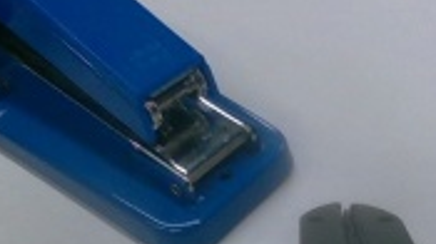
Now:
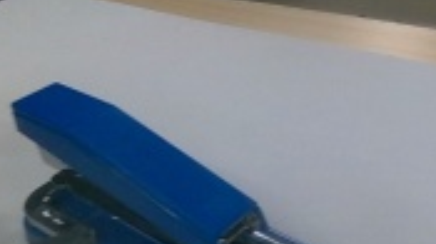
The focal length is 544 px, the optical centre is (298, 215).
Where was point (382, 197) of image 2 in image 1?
[369, 76]
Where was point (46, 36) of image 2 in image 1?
out of view
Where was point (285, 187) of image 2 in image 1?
[251, 53]
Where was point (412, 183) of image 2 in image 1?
[407, 61]
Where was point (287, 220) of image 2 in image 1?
[249, 92]
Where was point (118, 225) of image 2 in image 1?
[28, 76]
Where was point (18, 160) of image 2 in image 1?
out of view
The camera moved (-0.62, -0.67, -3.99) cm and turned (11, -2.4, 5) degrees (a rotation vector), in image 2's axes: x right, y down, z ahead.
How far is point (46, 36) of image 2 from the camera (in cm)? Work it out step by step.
Same point in image 1: out of view, so can't triangulate
Depth ≈ 42.6 cm
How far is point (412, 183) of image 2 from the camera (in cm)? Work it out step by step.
Same point in image 1: (407, 61)
Lens distortion: small
Corrected for the turn = (407, 61) rotated by (-11, 2.4, -5) degrees = (418, 159)
Disparity in y = 159 - 183 = -24 px
Pixels from centre = 159 - 215 = -56 px
Depth = (focal length * move down - pixels from centre * move ahead) / disparity = (544 * (-0.67) - (-56) * (-3.99)) / (-24) = (-364.48 - 223.44) / (-24) = -587.92 / (-24) = 24.5 cm
